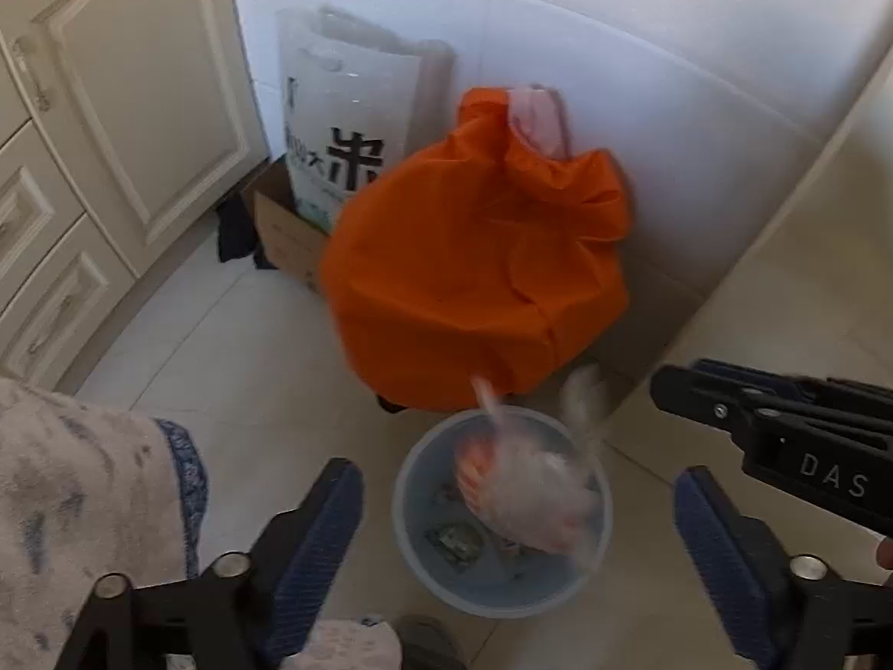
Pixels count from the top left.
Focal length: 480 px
<question>If the robot turns its camera a little to the left, does the cardboard box at column 285, row 235 move toward the middle of the view?</question>
<answer>Yes.</answer>
<question>Counting pixel columns from the left edge, does the cardboard box at column 285, row 235 come after the middle column?</question>
<answer>No.</answer>
